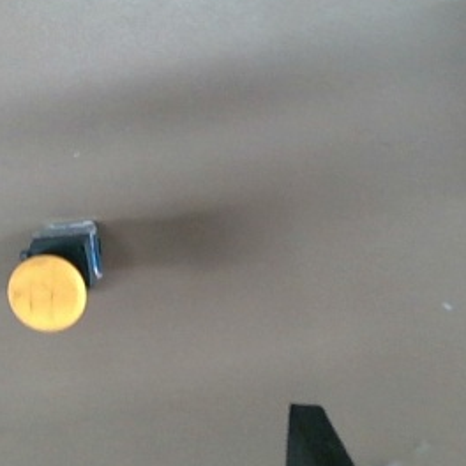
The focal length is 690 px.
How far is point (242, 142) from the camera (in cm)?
39.2
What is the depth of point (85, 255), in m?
0.372
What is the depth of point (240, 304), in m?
0.412
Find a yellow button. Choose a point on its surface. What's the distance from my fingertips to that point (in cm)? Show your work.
Where the fingertips would meet: pixel (93, 422), depth ≈ 16.4 cm
Yellow button: pixel (46, 285), depth ≈ 33.7 cm
Forward = object depth - fingertip depth = 33.7 - 16.4 = 17.3 cm
Right of the fingertips ≈ -3.4 cm
Down from the fingertips ≈ -0.5 cm
Total distance = √(forward² + right² + down²) = √(17.3² + (-3.4)² + (-0.5)²) = 17.6 cm
